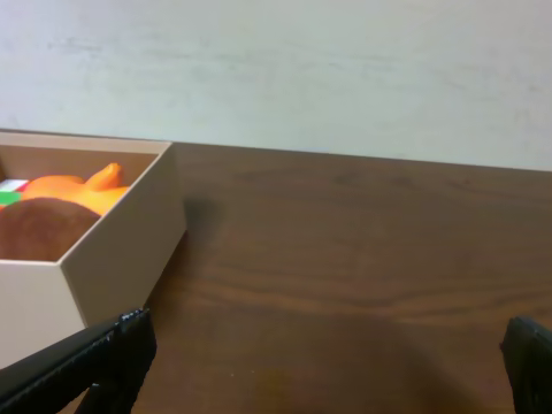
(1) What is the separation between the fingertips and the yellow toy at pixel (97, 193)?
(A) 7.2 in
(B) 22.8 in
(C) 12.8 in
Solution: C
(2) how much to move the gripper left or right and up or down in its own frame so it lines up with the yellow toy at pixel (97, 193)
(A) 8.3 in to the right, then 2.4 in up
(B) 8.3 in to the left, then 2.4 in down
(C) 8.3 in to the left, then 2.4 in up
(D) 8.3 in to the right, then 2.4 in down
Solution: B
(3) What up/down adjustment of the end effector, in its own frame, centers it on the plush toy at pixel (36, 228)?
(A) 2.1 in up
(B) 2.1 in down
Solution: B
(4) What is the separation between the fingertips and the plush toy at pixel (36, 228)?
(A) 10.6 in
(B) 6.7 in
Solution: A
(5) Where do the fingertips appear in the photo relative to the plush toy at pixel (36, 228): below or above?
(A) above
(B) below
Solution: B
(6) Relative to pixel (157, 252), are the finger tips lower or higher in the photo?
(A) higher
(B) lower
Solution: B
